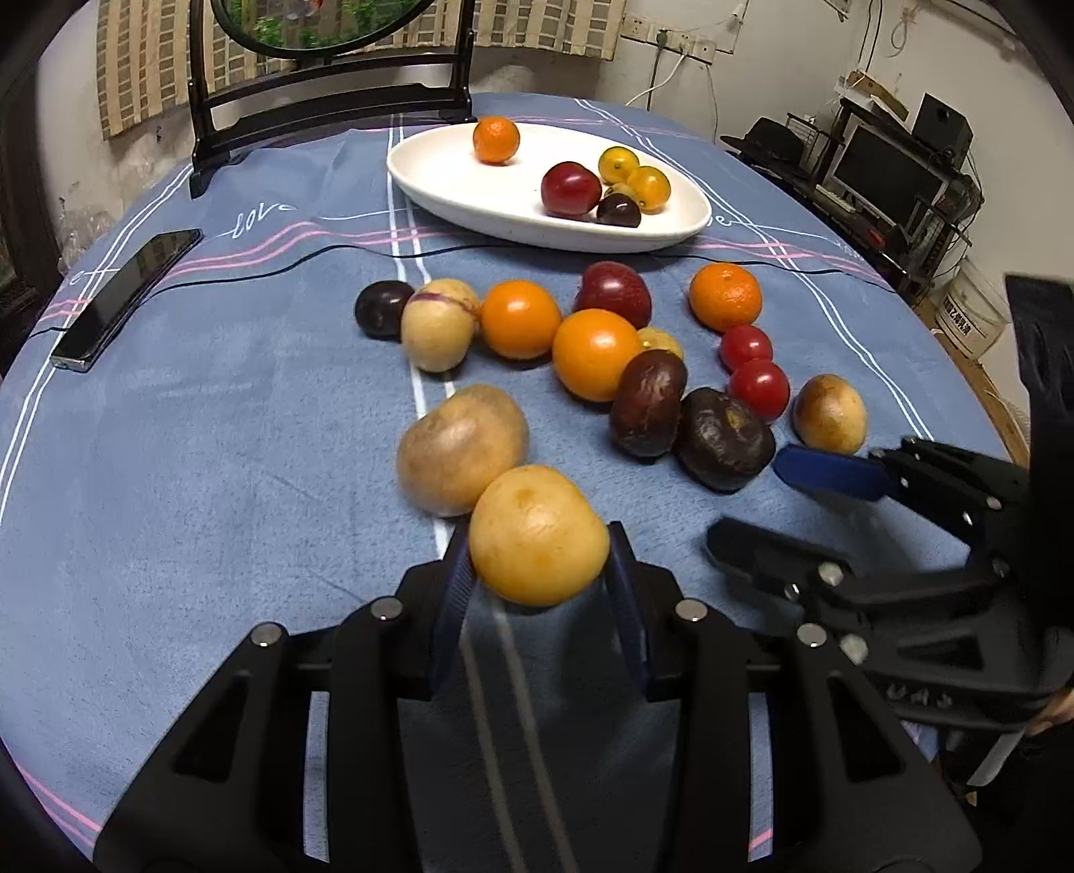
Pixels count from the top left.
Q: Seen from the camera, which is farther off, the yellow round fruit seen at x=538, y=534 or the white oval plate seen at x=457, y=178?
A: The white oval plate, it's more distant.
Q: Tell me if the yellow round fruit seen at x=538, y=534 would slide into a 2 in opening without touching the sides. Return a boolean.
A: True
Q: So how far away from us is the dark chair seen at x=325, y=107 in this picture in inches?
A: Maybe 13.6 in.
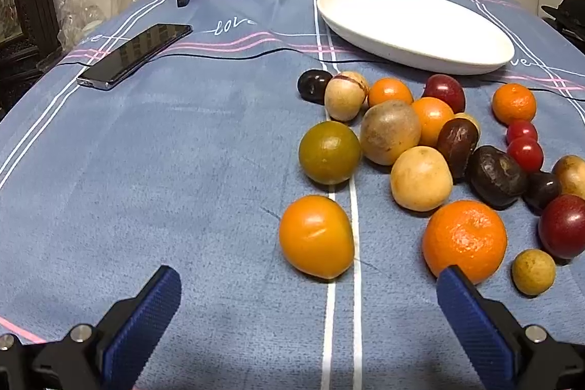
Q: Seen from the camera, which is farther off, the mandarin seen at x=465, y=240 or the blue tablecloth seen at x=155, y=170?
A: The blue tablecloth, it's more distant.
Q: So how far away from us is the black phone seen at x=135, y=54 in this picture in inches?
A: Maybe 12.7 in.
